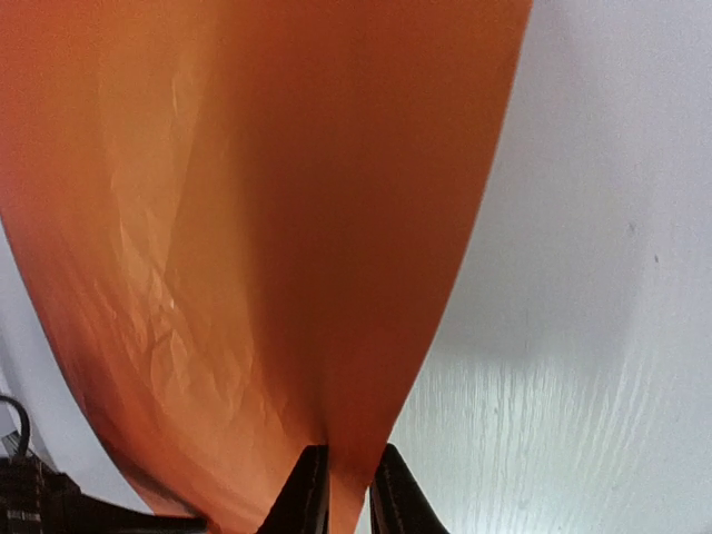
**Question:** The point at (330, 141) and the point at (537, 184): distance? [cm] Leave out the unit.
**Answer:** 6.3

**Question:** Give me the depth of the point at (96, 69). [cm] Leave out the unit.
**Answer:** 13.7

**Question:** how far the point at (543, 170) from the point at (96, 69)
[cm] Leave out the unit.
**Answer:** 19.0

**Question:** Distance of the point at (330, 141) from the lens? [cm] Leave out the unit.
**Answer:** 11.4

